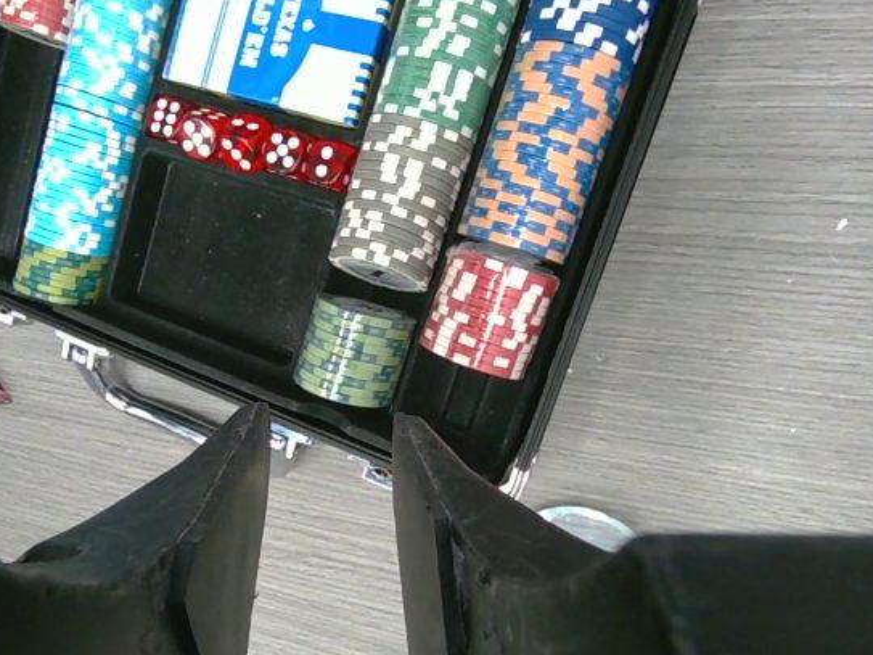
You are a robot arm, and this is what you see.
Query: distance gripper fingertips→the red dice located at (328, 161) in mm?
Result: around 153 mm
